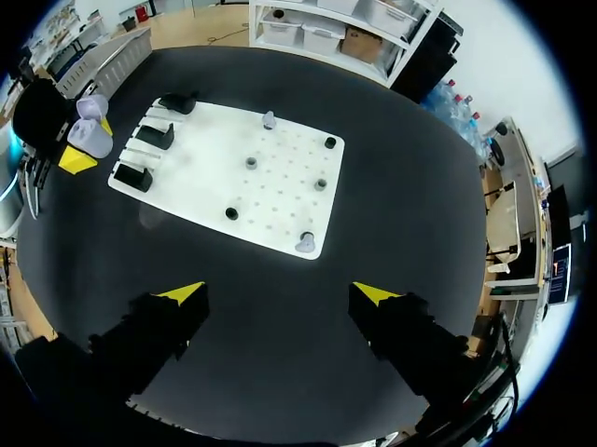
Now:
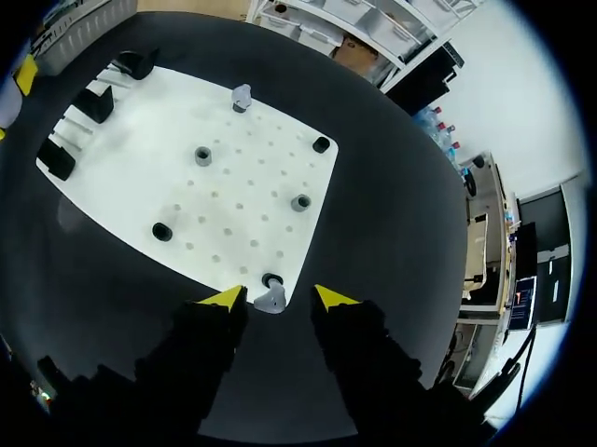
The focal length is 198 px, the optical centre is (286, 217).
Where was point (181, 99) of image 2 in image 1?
[225, 125]
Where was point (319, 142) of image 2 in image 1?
[328, 141]
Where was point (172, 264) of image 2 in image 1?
[240, 235]
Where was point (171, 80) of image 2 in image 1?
[211, 111]
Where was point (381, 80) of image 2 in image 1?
[391, 63]
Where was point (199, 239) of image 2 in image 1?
[256, 216]
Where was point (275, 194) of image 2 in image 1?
[303, 181]
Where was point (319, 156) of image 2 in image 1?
[330, 151]
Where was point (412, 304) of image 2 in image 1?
[428, 261]
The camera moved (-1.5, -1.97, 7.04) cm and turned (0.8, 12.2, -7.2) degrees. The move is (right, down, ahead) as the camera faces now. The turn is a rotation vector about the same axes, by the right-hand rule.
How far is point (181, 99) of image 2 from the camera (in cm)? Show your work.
Match in image 1: (225, 125)
Lens distortion: too large to triangulate
Depth by eye ~ 13.4 cm
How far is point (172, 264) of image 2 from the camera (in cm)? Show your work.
Match in image 1: (240, 235)
Lens distortion: too large to triangulate
Depth by eye ~ 11.3 cm
